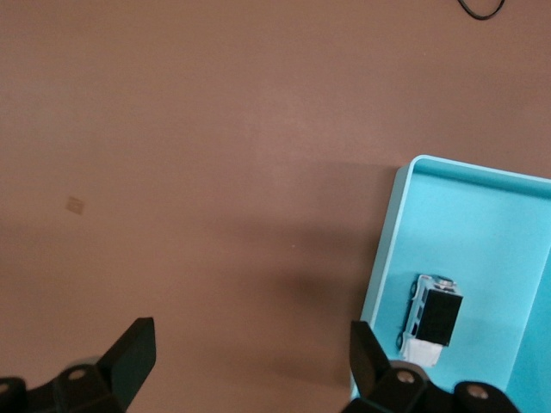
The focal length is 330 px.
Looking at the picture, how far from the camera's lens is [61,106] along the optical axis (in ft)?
1.651

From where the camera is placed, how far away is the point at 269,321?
0.497 m

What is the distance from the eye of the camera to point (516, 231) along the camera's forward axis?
441 millimetres

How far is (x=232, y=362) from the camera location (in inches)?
20.12

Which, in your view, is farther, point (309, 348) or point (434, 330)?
point (309, 348)

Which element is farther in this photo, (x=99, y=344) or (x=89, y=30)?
(x=99, y=344)

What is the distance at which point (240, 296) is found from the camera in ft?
1.636

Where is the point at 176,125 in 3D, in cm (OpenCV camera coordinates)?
(-14.7, -12.1, 48.4)

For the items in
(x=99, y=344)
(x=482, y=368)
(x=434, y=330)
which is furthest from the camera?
(x=99, y=344)

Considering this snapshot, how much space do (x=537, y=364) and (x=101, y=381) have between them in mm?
522

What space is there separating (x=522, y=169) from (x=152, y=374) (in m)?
0.618

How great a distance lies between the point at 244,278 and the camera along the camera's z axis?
49.5 centimetres

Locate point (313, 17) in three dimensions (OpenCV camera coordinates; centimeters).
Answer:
(4.9, -25.6, 44.6)

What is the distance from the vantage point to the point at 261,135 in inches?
18.53

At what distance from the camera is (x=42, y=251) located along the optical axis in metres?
0.533

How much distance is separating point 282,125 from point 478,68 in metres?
0.263

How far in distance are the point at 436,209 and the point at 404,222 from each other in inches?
1.78

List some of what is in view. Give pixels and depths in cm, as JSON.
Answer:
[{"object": "turquoise bin", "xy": [384, 258], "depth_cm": 39.7}, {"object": "white jeep toy", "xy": [432, 317], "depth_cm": 42.6}]
